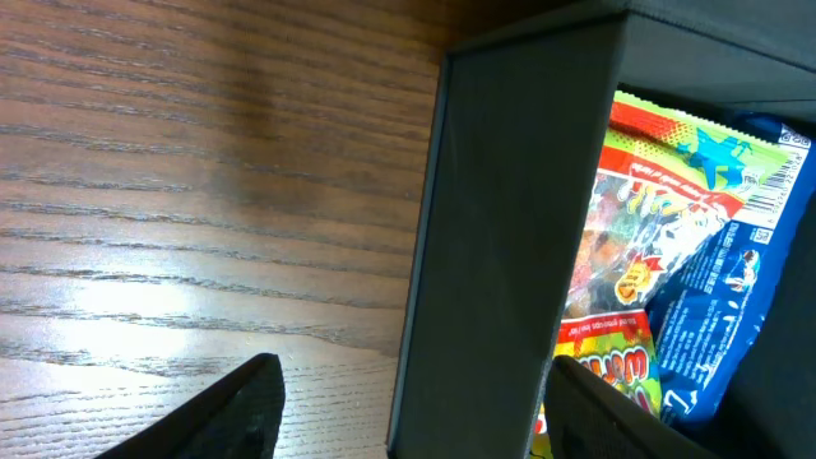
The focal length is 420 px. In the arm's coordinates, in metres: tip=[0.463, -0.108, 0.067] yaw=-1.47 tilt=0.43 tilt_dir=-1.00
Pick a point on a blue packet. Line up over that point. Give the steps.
Blue packet: at (706, 310)
Going straight down, the gripper lands at: (338, 269)
Error right in the picture: about 0.171 m
Error up in the picture: about -0.031 m
Picture right, in the arm's axes = (cos(yaw), sin(yaw)) = (cos(-1.47), sin(-1.47)) = (0.101, -0.995)
Picture up, in the arm's axes = (-sin(yaw), cos(yaw)) = (0.995, 0.101)
Move = error right * picture right + error up * picture up = 0.171 * (0.101, -0.995) + (-0.031) * (0.995, 0.101) = (-0.014, -0.173) m
Goal = tip + move = (0.463, -0.108) + (-0.014, -0.173) = (0.449, -0.281) m
Length of the move = sqrt((-0.014)^2 + (-0.173)^2) = 0.174 m
Lined up before the move (within 0.02 m)? 0.174 >= 0.02, so no
